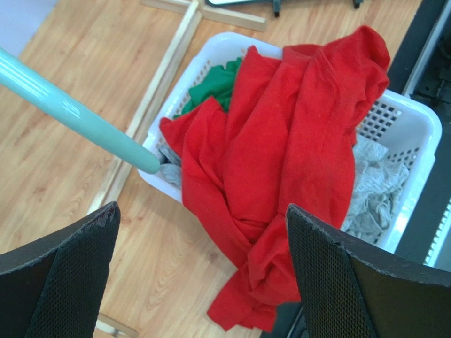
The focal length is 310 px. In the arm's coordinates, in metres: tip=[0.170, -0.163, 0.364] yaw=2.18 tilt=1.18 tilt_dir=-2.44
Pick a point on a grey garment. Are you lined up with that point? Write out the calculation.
Grey garment: at (381, 175)
Spot straight below the gripper: (240, 242)
Error right in the picture ≈ 0.172 m
Error up in the picture ≈ 0.082 m
Picture right, in the arm's axes = (cos(yaw), sin(yaw)) = (cos(2.18), sin(2.18)) = (-0.572, 0.820)
Picture up, in the arm's axes = (-sin(yaw), cos(yaw)) = (-0.820, -0.572)
Move = error right · picture right + error up · picture up = 0.172 · (-0.572, 0.820) + 0.082 · (-0.820, -0.572) = (-0.166, 0.094) m
Goal = tip + move = (0.170, -0.163) + (-0.166, 0.094) = (0.004, -0.069) m
Length of the move = √((-0.166)² + 0.094²) = 0.191 m
Lined up (within 0.02 m)? 0.191 ≥ 0.02, so no
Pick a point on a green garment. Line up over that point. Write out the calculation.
Green garment: at (214, 87)
Spot straight below the gripper: (240, 242)
Error right in the picture ≈ -0.033 m
Error up in the picture ≈ 0.218 m
Picture right, in the arm's axes = (cos(yaw), sin(yaw)) = (cos(2.18), sin(2.18)) = (-0.572, 0.820)
Picture up, in the arm's axes = (-sin(yaw), cos(yaw)) = (-0.820, -0.572)
Move = error right · picture right + error up · picture up = -0.033 · (-0.572, 0.820) + 0.218 · (-0.820, -0.572) = (-0.160, -0.152) m
Goal = tip + move = (0.170, -0.163) + (-0.160, -0.152) = (0.010, -0.315) m
Length of the move = √((-0.160)² + (-0.152)²) = 0.221 m
Already lined up (within 0.02 m)? 0.221 ≥ 0.02, so no
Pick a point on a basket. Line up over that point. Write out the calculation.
Basket: at (400, 125)
Spot straight below the gripper: (240, 242)
Error right in the picture ≈ 0.221 m
Error up in the picture ≈ 0.164 m
Picture right, in the arm's axes = (cos(yaw), sin(yaw)) = (cos(2.18), sin(2.18)) = (-0.572, 0.820)
Picture up, in the arm's axes = (-sin(yaw), cos(yaw)) = (-0.820, -0.572)
Move = error right · picture right + error up · picture up = 0.221 · (-0.572, 0.820) + 0.164 · (-0.820, -0.572) = (-0.261, 0.087) m
Goal = tip + move = (0.170, -0.163) + (-0.261, 0.087) = (-0.091, -0.076) m
Length of the move = √((-0.261)² + 0.087²) = 0.275 m
Already lined up (within 0.02 m)? 0.275 ≥ 0.02, so no
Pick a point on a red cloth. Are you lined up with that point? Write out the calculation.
Red cloth: at (267, 155)
Spot straight below the gripper: (240, 242)
Error right in the picture ≈ 0.034 m
Error up in the picture ≈ 0.102 m
Picture right, in the arm's axes = (cos(yaw), sin(yaw)) = (cos(2.18), sin(2.18)) = (-0.572, 0.820)
Picture up, in the arm's axes = (-sin(yaw), cos(yaw)) = (-0.820, -0.572)
Move = error right · picture right + error up · picture up = 0.034 · (-0.572, 0.820) + 0.102 · (-0.820, -0.572) = (-0.103, -0.030) m
Goal = tip + move = (0.170, -0.163) + (-0.103, -0.030) = (0.067, -0.193) m
Length of the move = √((-0.103)² + (-0.030)²) = 0.107 m
Lined up (within 0.02 m)? 0.107 ≥ 0.02, so no
